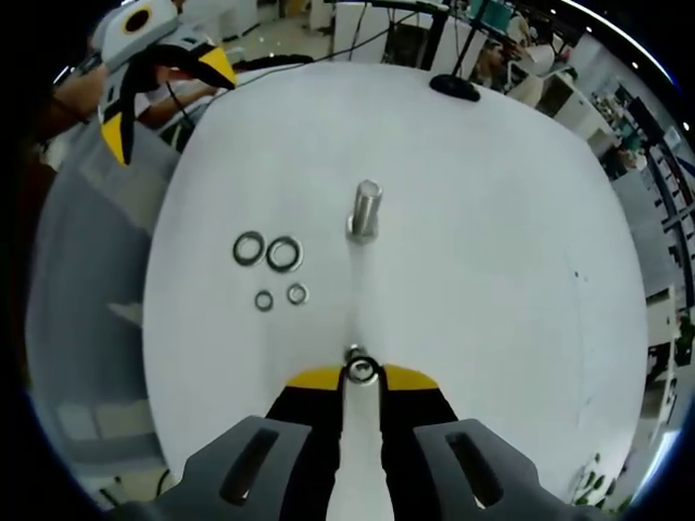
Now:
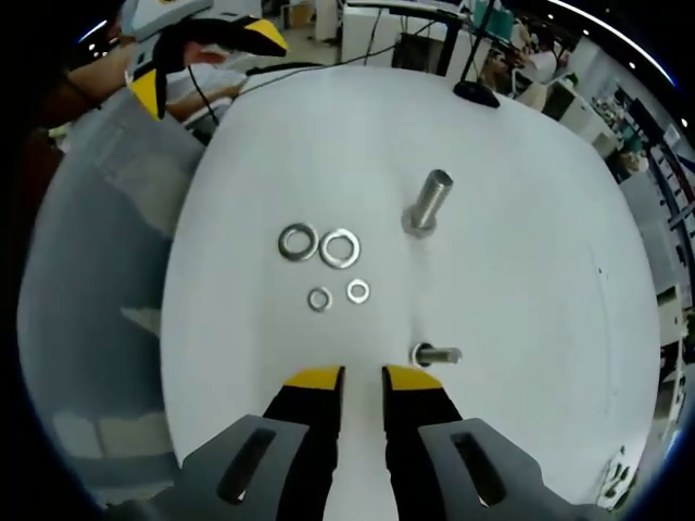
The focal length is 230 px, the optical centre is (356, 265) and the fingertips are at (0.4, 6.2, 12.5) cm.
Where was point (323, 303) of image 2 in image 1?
[268, 305]
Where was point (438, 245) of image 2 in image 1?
[380, 251]
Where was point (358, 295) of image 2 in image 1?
[299, 298]
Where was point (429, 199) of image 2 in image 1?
[364, 208]
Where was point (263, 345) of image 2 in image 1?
[220, 340]
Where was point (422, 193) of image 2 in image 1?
[357, 203]
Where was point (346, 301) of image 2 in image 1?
[288, 303]
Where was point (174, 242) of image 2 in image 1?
[152, 245]
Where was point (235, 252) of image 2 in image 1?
[199, 257]
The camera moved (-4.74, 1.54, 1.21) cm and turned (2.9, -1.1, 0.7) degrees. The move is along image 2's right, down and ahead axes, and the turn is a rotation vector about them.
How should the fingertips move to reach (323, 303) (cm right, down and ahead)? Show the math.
Same point in image 1: (268, 305)
Lens distortion: too large to triangulate
Depth ≈ 17.5 cm
Right of the camera = (x - centre x) · depth / focal length = (323 - 356) · 17.5 / 230 = -2.5 cm
Down from the camera = (y - centre y) · depth / focal length = (303 - 265) · 17.5 / 230 = 2.9 cm
From the fingertips = (right, down, depth) - fingertips = (-2.5, 2.9, 17.5) - (0.4, 6.2, 12.5) = (-2.9, -3.3, 5.0) cm
Would closing now pinch that exact spot? no
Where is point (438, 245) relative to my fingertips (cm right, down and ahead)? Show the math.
Same point in image 1: (380, 251)
Lens distortion: small
Without the rotation = (380, 251) rotated by (-2.9, 1.1, -0.7) degrees = (384, 262)
Shift in x = 384 - 438 = -54 px
Pixels from centre = 384 - 356 = 28 px
Depth = (focal length · move right - pixels from centre · move ahead) / shift = (230 · (-4.74) - 28 · 1.21) / (-54) = (-1090.2 - 33.88) / (-54) = -1124.08 / (-54) = 20.8 cm
Right of the camera ≈ 7.7 cm
Down from the camera ≈ -1.8 cm
From the fingertips = (right, down, depth) - fingertips = (7.7, -1.8, 20.8) - (0.4, 6.2, 12.5) = (7.3, -8.0, 8.3) cm
Would closing now pinch that exact spot? no
